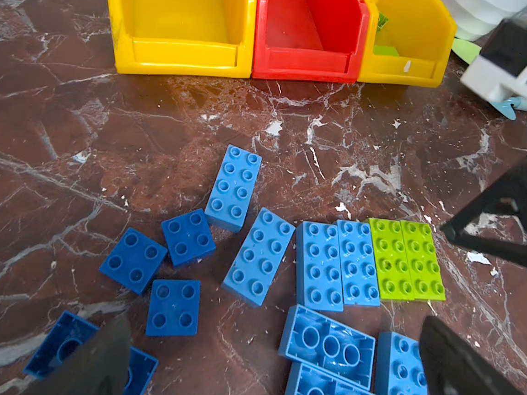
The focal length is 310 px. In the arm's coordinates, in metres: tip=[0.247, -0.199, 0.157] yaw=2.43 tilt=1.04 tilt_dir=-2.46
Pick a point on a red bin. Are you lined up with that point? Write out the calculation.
Red bin: pixel (313, 14)
Going straight down, the gripper lands at: (209, 352)
Gap right in the picture ~ 0.099 m
Gap up in the picture ~ 0.359 m
Picture right, in the arm's axes = (cos(yaw), sin(yaw)) = (cos(2.43), sin(2.43)) = (-0.757, 0.653)
Picture up, in the arm's axes = (-sin(yaw), cos(yaw)) = (-0.653, -0.757)
Move = gap right * picture right + gap up * picture up = 0.099 * (-0.757, 0.653) + 0.359 * (-0.653, -0.757) = (-0.309, -0.207) m
Target = tip + move = (0.247, -0.199) + (-0.309, -0.207) = (-0.062, -0.406) m
Distance to move = sqrt((-0.309)**2 + (-0.207)**2) = 0.372 m
Lined up (within 0.02 m)? 0.372 >= 0.02, so no
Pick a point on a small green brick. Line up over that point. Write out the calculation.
Small green brick: pixel (418, 231)
Going straight down, the gripper lands at: (209, 352)
Gap right in the picture ~ 0.182 m
Gap up in the picture ~ 0.089 m
Picture right, in the arm's axes = (cos(yaw), sin(yaw)) = (cos(2.43), sin(2.43)) = (-0.757, 0.653)
Picture up, in the arm's axes = (-sin(yaw), cos(yaw)) = (-0.653, -0.757)
Move = gap right * picture right + gap up * picture up = 0.182 * (-0.757, 0.653) + 0.089 * (-0.653, -0.757) = (-0.196, 0.051) m
Target = tip + move = (0.247, -0.199) + (-0.196, 0.051) = (0.051, -0.148) m
Distance to move = sqrt((-0.196)**2 + 0.051**2) = 0.203 m
Already lined up (within 0.02 m)? 0.203 >= 0.02, so no
